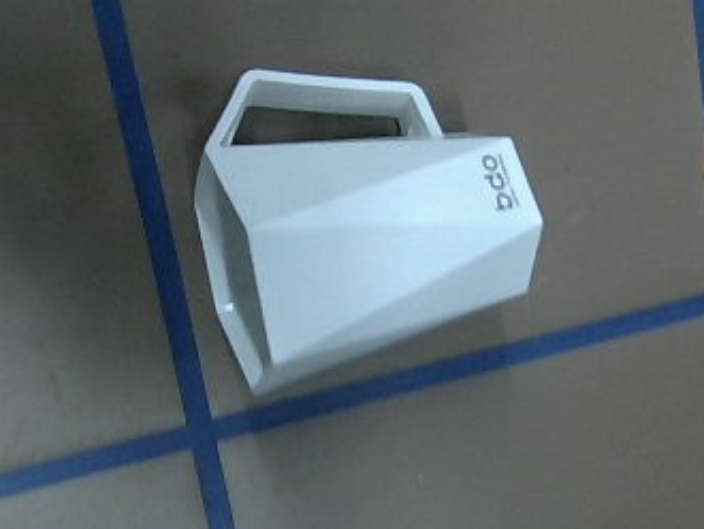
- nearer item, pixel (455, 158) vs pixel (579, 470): Pixel (455, 158)
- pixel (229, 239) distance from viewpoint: 33 centimetres
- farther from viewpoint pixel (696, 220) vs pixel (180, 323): Pixel (696, 220)
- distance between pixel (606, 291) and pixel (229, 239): 18 centimetres
